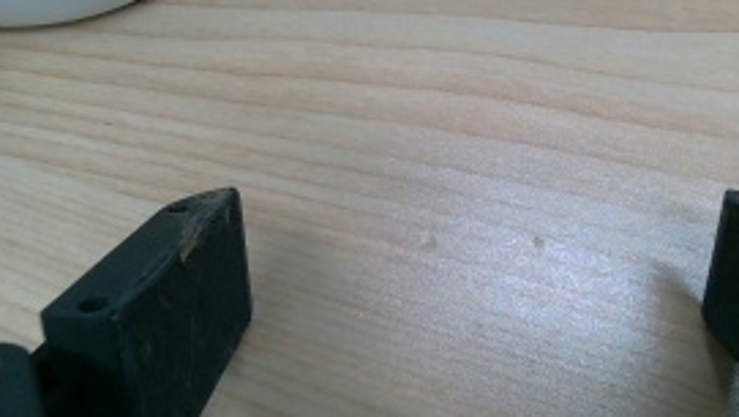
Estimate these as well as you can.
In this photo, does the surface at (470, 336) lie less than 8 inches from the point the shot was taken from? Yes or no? yes
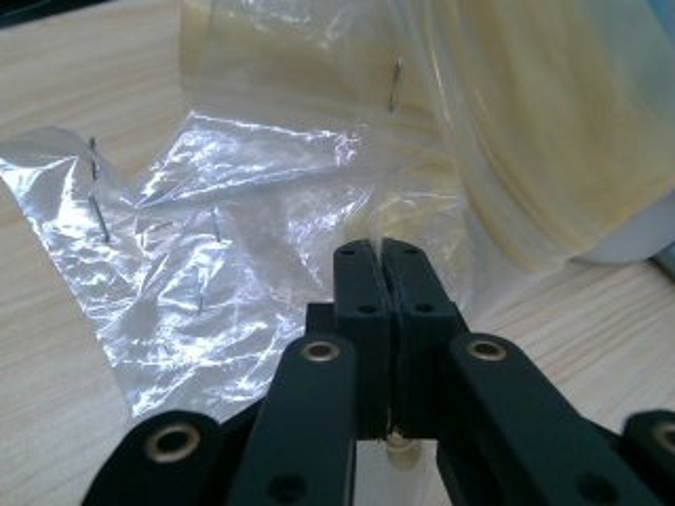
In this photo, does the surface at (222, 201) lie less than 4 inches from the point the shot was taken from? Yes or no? no
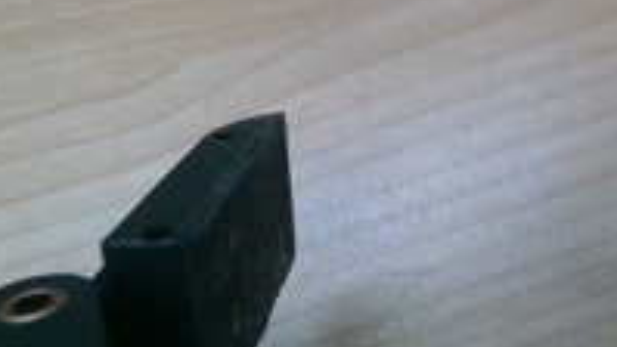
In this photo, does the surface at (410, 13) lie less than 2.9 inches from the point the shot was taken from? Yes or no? no
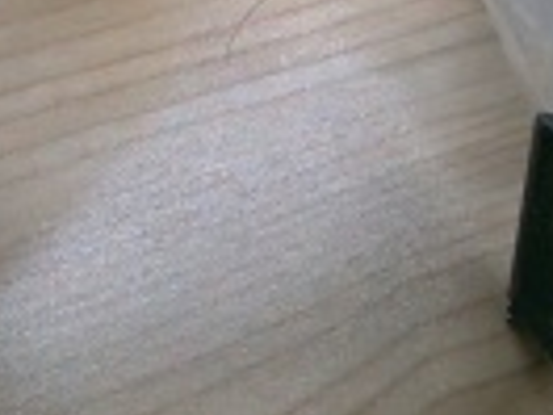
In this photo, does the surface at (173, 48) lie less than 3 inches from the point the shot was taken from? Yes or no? no
